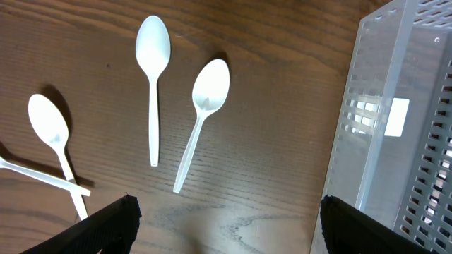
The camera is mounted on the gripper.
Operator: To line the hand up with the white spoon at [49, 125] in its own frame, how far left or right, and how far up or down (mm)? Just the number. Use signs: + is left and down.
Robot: [200, 39]
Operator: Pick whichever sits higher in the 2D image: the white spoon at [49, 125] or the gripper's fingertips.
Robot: the white spoon at [49, 125]
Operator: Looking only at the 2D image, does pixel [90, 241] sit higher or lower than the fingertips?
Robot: lower
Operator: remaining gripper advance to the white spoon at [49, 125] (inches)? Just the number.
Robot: 6.3
